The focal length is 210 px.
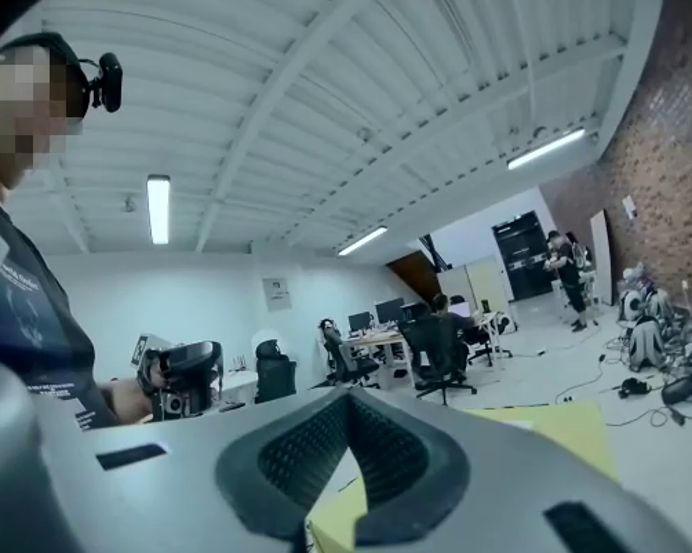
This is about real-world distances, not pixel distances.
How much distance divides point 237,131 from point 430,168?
8.272 feet

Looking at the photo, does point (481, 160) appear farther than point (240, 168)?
Yes

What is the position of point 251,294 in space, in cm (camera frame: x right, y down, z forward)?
(-162.5, 29.5, 340.1)

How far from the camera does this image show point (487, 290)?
501.9 centimetres

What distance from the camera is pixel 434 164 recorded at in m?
2.693

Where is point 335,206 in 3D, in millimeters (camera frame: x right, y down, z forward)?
(-149, -1018, 2949)

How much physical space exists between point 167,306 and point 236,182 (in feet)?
6.627

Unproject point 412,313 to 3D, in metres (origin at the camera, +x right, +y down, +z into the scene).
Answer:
(0.662, 0.364, 1.984)

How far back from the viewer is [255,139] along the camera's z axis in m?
1.721

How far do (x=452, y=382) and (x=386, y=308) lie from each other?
5.863 ft

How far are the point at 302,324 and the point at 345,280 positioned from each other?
65.55 inches

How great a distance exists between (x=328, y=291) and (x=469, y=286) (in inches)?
155.84

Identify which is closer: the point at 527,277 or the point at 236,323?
the point at 236,323

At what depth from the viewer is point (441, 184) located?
3238 mm

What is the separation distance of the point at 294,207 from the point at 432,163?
2102 mm

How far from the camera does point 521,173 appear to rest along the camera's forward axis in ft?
8.891

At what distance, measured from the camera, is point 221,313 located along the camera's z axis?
9.674 ft

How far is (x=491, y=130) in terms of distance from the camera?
2.040 metres

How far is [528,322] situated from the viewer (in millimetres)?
3702

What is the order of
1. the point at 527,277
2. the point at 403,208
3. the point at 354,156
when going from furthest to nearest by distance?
the point at 527,277, the point at 403,208, the point at 354,156

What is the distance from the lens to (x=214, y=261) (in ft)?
10.438

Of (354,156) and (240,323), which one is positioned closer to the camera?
(354,156)

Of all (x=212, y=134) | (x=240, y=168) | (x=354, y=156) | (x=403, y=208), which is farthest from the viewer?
(x=403, y=208)
